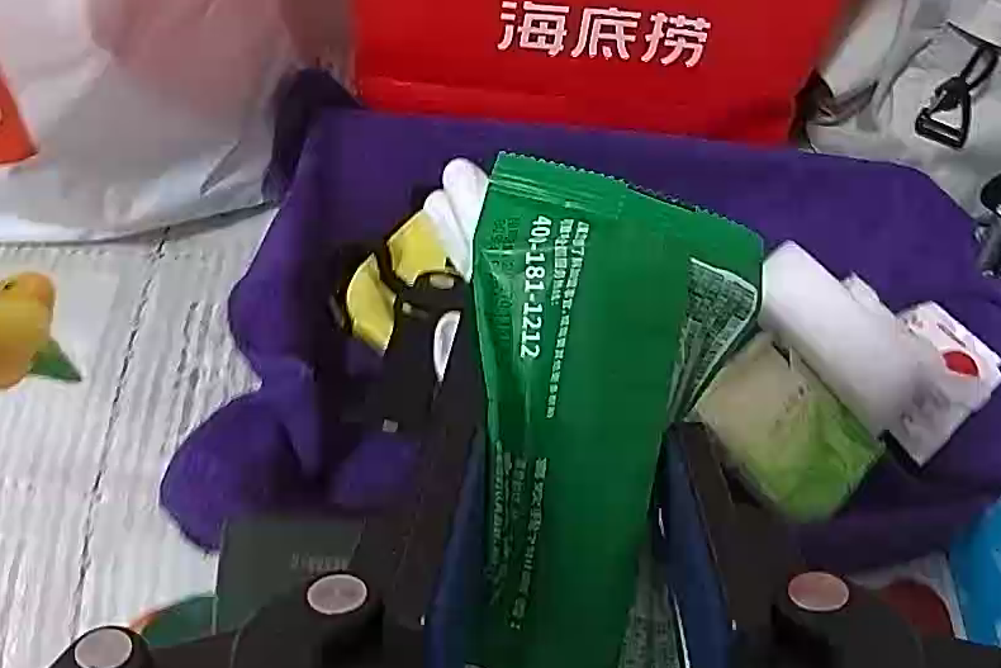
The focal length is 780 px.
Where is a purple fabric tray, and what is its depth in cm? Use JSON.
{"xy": [349, 176], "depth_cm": 34.2}
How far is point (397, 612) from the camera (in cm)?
7.4
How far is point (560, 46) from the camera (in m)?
0.35
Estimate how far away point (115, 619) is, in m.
0.22
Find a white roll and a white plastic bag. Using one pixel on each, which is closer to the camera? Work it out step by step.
White roll: at (855, 349), depth ≈ 29.3 cm
White plastic bag: at (47, 39), depth ≈ 21.3 cm
Depths: 21.3 < 29.3
Closer to the camera: white plastic bag
